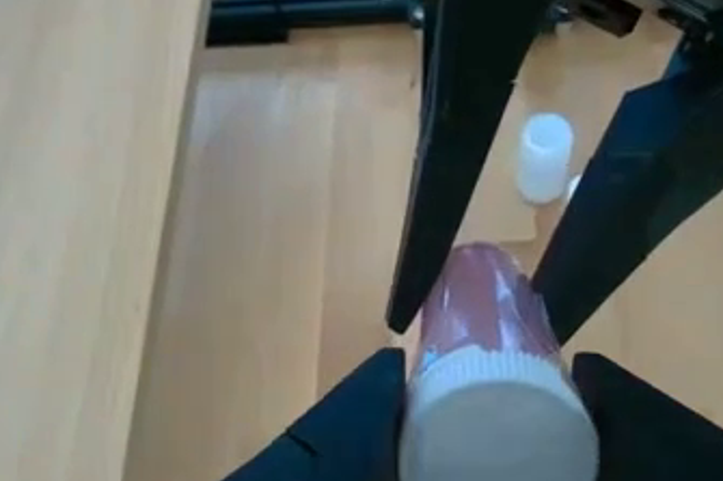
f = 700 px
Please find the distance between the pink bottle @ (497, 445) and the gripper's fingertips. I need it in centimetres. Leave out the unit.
1.9
